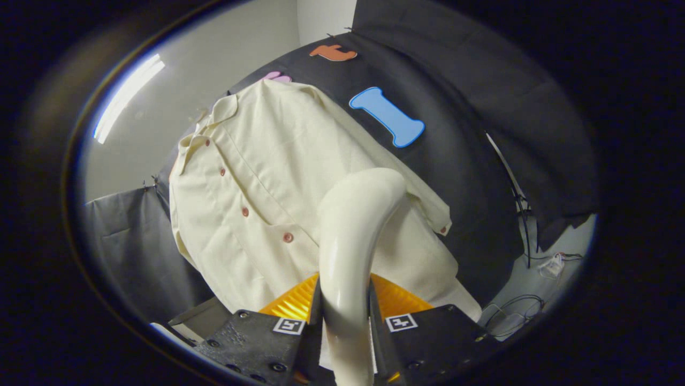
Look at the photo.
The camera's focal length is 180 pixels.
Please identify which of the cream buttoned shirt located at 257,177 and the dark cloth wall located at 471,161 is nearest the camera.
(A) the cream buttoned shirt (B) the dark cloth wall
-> A
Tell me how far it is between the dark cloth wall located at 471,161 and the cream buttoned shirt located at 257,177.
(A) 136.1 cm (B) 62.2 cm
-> B
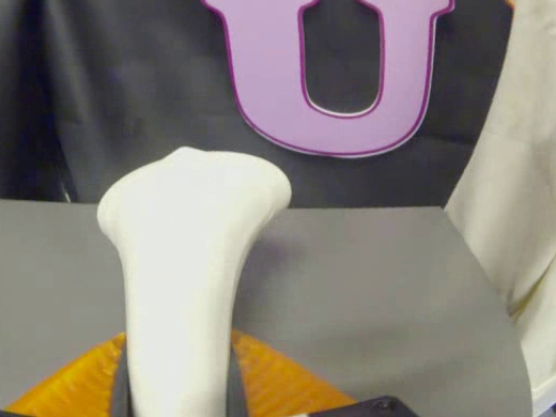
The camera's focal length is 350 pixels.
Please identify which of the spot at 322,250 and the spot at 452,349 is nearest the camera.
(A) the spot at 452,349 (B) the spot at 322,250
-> A
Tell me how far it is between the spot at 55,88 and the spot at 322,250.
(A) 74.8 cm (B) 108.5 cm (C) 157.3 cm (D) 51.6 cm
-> D
